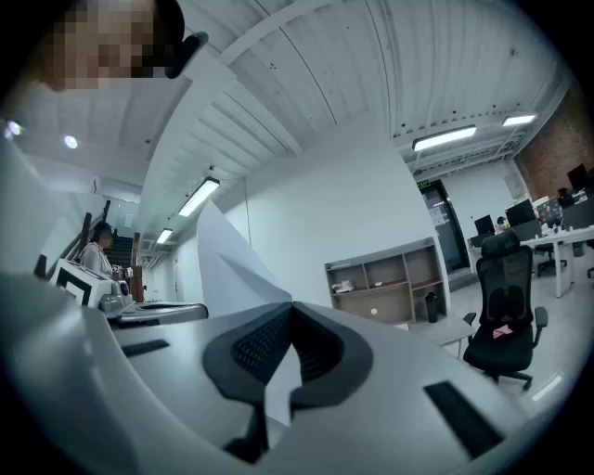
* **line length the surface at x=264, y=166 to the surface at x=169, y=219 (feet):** 9.0
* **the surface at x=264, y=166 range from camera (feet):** 6.3
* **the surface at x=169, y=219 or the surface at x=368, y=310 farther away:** surface at x=169, y=219
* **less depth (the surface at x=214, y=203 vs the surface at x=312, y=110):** surface at x=312, y=110
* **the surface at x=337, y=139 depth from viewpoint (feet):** 4.6
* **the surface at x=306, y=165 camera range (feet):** 5.1
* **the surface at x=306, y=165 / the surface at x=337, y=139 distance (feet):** 1.5
